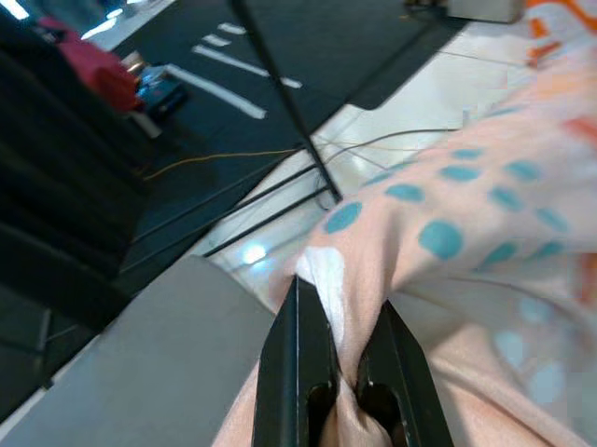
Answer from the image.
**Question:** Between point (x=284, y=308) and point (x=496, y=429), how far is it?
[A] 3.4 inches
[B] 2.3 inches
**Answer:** B

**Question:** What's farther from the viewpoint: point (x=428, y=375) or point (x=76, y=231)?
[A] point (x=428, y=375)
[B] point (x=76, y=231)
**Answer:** B

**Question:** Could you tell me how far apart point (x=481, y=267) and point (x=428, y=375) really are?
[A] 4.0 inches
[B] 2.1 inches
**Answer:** B

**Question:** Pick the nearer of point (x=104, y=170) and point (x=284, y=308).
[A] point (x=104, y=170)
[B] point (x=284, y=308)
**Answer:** B

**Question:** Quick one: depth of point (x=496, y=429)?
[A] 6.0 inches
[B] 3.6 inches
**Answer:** B

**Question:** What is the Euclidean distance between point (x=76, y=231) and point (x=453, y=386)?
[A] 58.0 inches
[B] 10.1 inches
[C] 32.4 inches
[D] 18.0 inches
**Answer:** C

